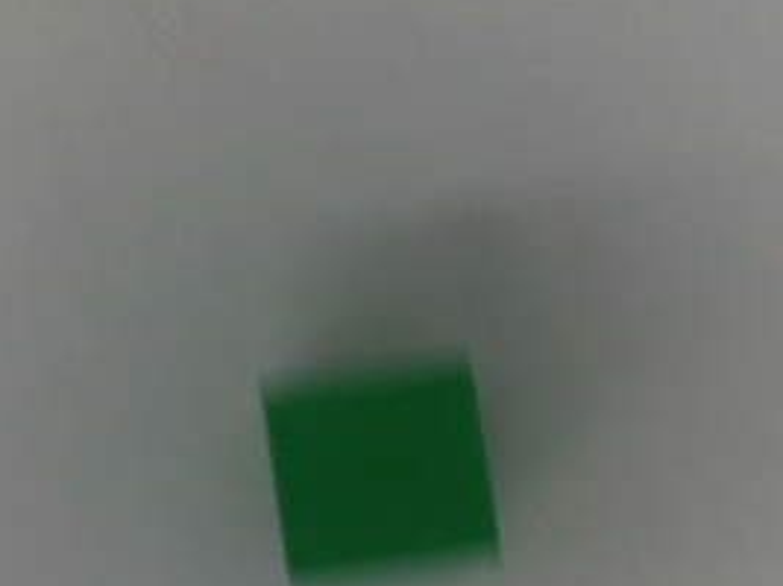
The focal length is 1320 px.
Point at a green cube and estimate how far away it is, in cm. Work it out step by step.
Pixel: (379, 473)
Opposite edges: (272, 487), (484, 453)
Size in the image = √((484 - 272)² + (487 - 453)²) = 215 px
True size ≈ 4.8 cm
Distance from the camera = focal length · true size / size in the image = 1320 · 4.8 / 215 = 29.5 cm
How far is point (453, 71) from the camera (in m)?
0.355
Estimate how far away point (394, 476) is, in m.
0.296
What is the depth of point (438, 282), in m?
0.350
